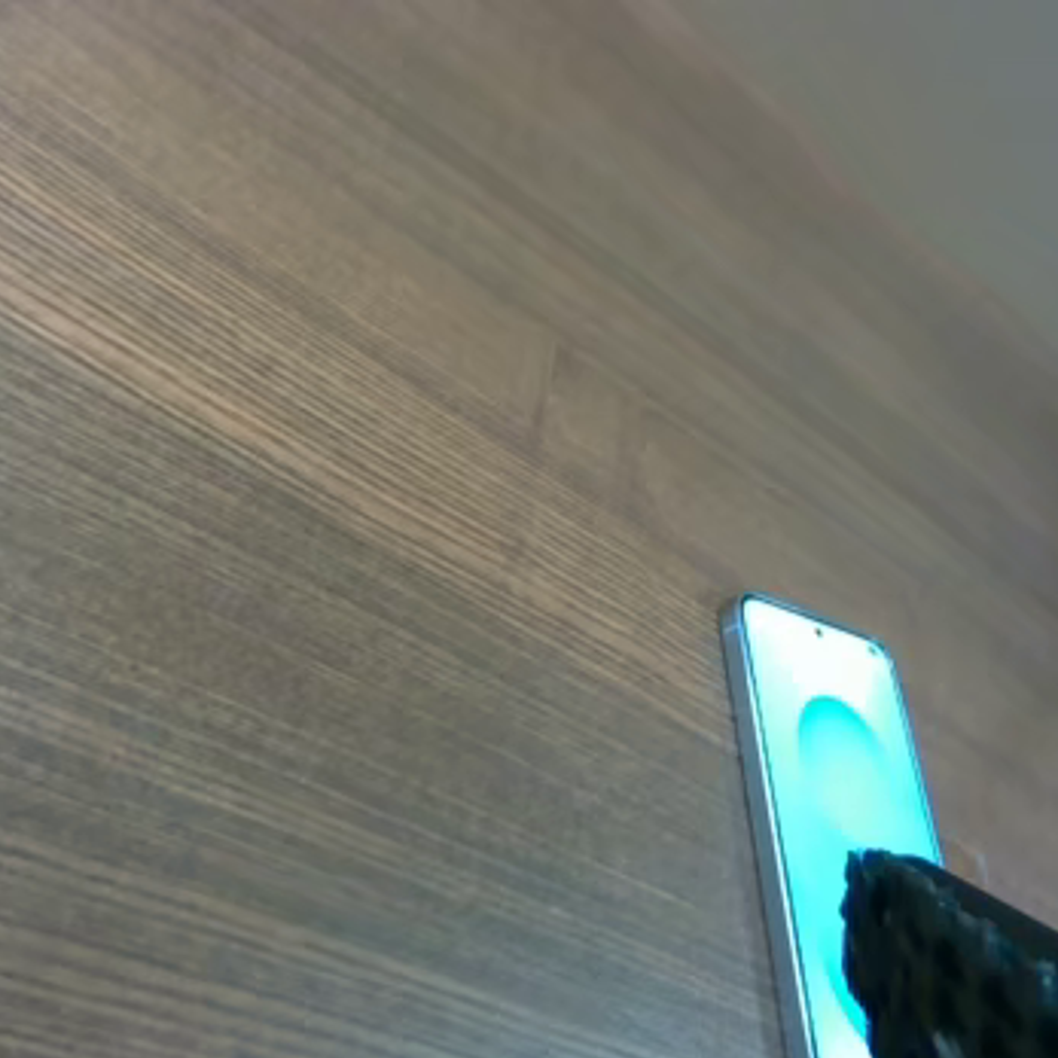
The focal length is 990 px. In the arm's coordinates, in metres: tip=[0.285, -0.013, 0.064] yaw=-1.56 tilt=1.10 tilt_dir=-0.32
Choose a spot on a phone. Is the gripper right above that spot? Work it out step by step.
Phone: pixel (833, 772)
Going straight down, the gripper lands at: (121, 991)
Error right in the picture ≈ 0.189 m
Error up in the picture ≈ 0.068 m
Picture right, in the arm's axes = (cos(yaw), sin(yaw)) = (cos(-1.56), sin(-1.56)) = (0.011, -1.000)
Picture up, in the arm's axes = (-sin(yaw), cos(yaw)) = (1.000, 0.011)
Move = error right · picture right + error up · picture up = 0.189 · (0.011, -1.000) + 0.068 · (1.000, 0.011) = (0.070, -0.188) m
Goal = tip + move = (0.285, -0.013) + (0.070, -0.188) = (0.355, -0.201) m
Length of the move = √(0.070² + (-0.188)²) = 0.201 m
Lined up (within 0.02 m)? 0.201 ≥ 0.02, so no
